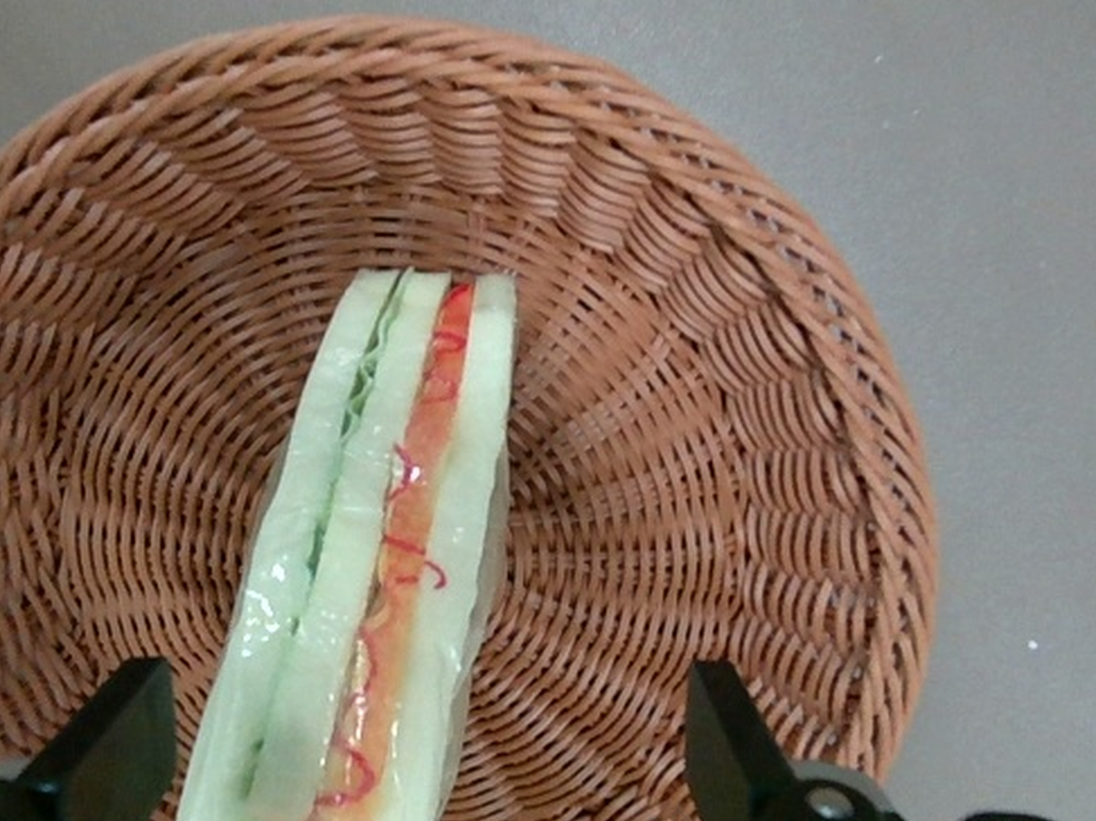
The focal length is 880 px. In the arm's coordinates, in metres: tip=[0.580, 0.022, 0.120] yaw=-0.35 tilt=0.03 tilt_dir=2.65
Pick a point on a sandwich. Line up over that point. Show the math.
Sandwich: at (375, 585)
Where the gripper would land: (447, 626)
Offset right in the picture ≈ -0.016 m
Offset up in the picture ≈ 0.008 m
Picture right, in the arm's axes = (cos(yaw), sin(yaw)) = (cos(-0.35), sin(-0.35)) = (0.939, -0.343)
Picture up, in the arm's axes = (-sin(yaw), cos(yaw)) = (0.343, 0.939)
Move = offset right × picture right + offset up × picture up = -0.016 × (0.939, -0.343) + 0.008 × (0.343, 0.939) = (-0.012, 0.013) m
New position = tip + move = (0.580, 0.022) + (-0.012, 0.013) = (0.568, 0.035) m
Distance to move = √((-0.012)² + 0.013²) = 0.018 m
Already lined up (within 0.02 m)? 0.018 < 0.02, so yes
